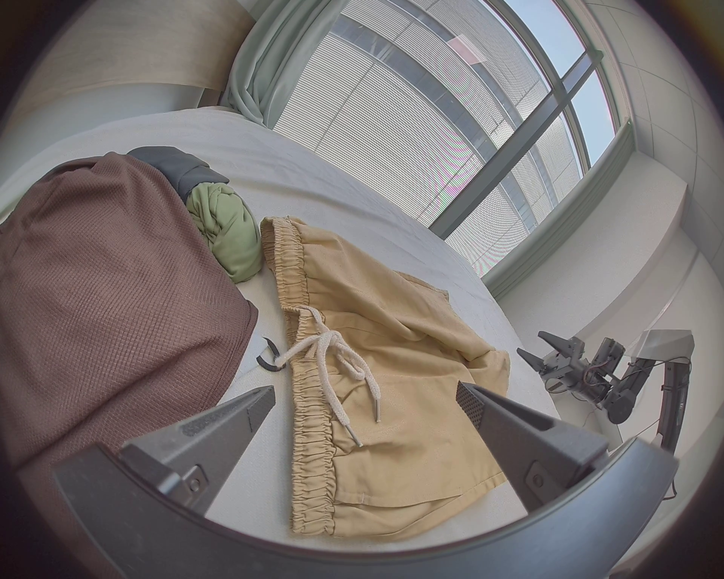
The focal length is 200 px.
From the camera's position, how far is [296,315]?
17.8cm

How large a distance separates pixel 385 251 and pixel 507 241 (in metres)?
1.67

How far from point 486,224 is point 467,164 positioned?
0.50 metres

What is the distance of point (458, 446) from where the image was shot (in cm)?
18.6

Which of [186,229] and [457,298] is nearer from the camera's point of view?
[186,229]

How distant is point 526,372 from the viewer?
23.10 inches

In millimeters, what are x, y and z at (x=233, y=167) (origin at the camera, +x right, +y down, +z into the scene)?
(-253, -242, 304)

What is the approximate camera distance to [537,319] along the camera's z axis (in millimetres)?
1432

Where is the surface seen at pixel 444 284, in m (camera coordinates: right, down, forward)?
(0.264, -0.015, 0.587)

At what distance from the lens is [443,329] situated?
0.27m

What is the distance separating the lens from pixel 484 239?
1459 millimetres

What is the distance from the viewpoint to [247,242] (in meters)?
0.18

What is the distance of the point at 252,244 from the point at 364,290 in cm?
13.3

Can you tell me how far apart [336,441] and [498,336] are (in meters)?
0.75

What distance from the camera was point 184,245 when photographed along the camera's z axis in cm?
13.2

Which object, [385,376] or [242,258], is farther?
[385,376]

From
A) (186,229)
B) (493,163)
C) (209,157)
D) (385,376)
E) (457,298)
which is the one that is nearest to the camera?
(186,229)

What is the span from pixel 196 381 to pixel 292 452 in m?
0.08

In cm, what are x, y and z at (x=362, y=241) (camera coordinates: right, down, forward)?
(0.3, -10.2, 41.4)

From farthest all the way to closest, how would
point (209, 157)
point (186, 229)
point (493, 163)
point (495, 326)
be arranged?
point (493, 163), point (495, 326), point (209, 157), point (186, 229)

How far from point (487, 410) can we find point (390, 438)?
0.12m

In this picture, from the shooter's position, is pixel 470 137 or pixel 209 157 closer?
pixel 209 157

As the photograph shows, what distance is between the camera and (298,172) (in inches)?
19.18
